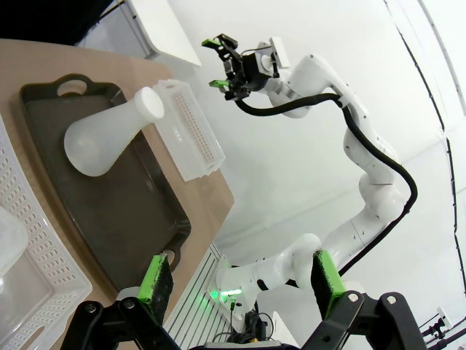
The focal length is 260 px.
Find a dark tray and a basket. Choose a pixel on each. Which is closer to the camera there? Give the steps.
Dark tray: pixel (127, 213), depth ≈ 46.0 cm
Basket: pixel (185, 130), depth ≈ 67.2 cm
Comparison: 46.0 < 67.2
Closer: dark tray
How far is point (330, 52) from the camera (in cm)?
124.2
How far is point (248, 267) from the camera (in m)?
1.001
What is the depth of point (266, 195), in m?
1.678
